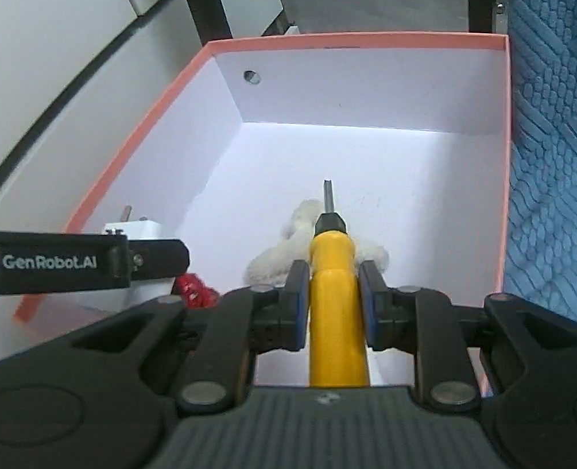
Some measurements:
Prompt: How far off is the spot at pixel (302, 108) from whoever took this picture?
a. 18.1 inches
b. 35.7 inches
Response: a

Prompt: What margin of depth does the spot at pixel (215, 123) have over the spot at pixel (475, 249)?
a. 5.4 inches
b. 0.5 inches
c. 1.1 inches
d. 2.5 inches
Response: a

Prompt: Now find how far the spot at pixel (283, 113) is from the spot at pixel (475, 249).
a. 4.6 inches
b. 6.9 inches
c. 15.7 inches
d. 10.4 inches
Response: d

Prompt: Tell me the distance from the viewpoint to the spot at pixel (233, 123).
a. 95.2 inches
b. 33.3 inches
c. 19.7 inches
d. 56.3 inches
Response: c

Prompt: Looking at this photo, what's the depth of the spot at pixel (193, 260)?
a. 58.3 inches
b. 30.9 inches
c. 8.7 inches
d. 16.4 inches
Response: d

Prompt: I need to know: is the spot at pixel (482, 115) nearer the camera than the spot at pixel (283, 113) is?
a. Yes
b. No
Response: a

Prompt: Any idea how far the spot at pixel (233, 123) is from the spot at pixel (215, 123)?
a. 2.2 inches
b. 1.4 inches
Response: b

